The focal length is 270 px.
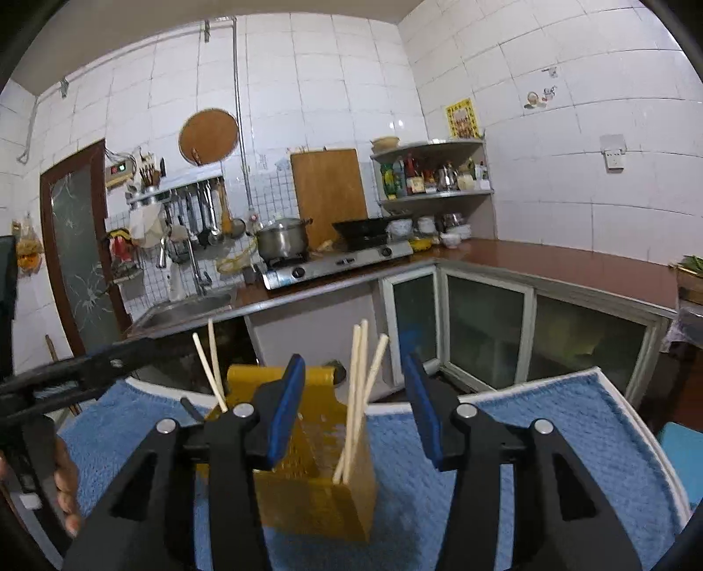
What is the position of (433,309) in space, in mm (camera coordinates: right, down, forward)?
(417, 110, 1350)

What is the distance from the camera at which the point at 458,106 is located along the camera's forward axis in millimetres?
1414

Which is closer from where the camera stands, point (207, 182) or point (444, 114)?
point (207, 182)

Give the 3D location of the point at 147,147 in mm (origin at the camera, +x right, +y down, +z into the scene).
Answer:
(-1210, -833, 1088)

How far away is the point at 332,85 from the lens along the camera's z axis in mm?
1450

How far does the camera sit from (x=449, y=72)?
1.344 metres

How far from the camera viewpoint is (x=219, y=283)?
55.54 inches

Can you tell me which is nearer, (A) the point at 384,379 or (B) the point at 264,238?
(B) the point at 264,238

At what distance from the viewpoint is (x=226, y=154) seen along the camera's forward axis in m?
1.289

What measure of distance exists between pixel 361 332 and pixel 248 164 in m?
1.521

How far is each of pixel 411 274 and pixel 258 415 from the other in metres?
1.203

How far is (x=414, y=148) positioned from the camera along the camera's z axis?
1456mm

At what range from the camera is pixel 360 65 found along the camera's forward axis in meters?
1.481

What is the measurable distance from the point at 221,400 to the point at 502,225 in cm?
169.1

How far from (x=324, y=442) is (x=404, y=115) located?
2.094 metres

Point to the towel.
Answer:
(593, 443)

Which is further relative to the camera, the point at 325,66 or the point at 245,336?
the point at 325,66

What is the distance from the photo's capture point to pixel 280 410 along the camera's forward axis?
8.5cm
